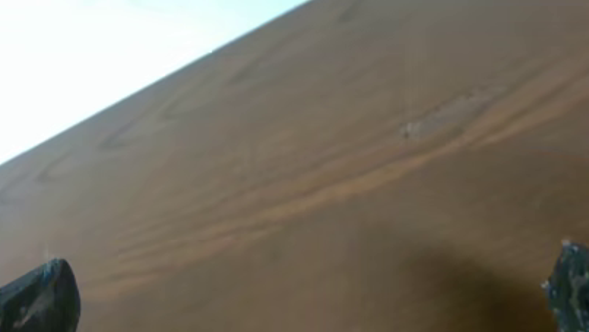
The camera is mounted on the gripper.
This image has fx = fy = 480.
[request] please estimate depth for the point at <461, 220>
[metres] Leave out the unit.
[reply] 0.276
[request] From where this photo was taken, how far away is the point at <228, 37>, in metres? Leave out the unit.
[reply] 0.609
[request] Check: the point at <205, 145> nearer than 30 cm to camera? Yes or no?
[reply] no
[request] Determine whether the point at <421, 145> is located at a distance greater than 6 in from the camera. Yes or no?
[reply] yes
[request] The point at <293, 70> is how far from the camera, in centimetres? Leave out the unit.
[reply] 48.2
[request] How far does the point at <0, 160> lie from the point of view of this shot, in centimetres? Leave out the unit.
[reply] 73.5
